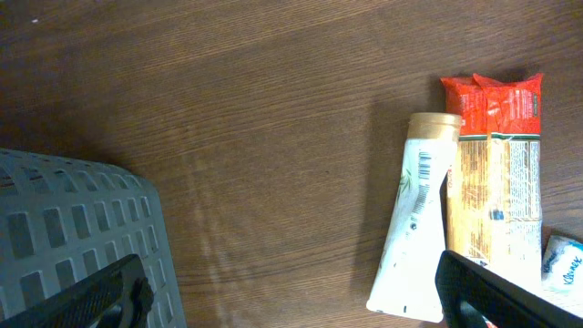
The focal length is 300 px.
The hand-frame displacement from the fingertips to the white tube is 11.7 cm right, 18.6 cm down and 14.6 cm forward.
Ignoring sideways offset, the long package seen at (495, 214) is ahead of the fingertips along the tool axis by 16.5 cm.
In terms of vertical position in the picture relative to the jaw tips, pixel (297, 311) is further down.
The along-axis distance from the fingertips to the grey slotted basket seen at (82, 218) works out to 10.9 cm.
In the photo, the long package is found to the right of the gripper.
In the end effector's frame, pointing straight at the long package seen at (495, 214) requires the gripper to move down.
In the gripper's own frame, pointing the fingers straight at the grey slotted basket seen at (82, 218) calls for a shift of 15.8 cm left and 6.1 cm down.
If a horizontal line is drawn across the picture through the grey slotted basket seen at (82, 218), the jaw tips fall below it.
